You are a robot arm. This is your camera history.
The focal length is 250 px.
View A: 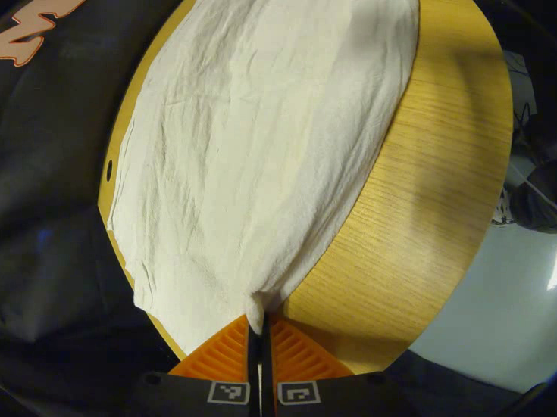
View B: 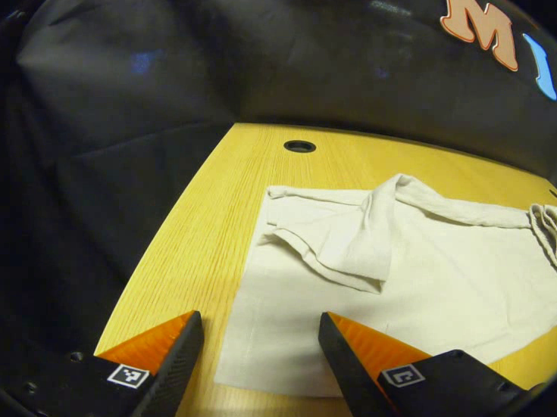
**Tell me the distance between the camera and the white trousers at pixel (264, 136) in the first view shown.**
5.0 inches

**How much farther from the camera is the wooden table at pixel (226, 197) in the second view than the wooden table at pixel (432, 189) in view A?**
7.6 inches

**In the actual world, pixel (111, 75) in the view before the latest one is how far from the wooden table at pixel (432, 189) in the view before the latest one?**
28.9 inches

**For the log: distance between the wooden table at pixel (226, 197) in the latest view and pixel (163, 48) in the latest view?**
13.3 inches

